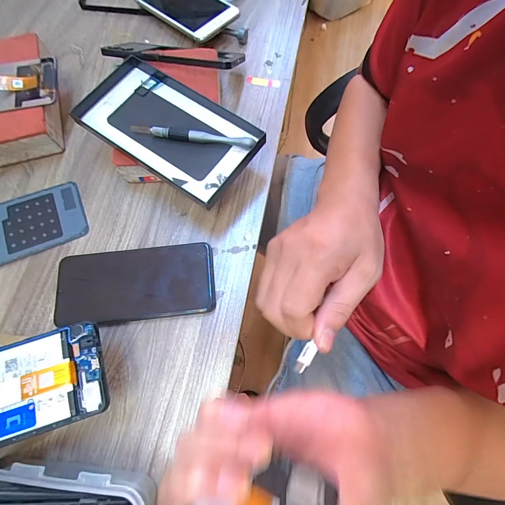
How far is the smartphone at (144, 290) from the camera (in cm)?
31.5
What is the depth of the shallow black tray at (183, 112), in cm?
32.8
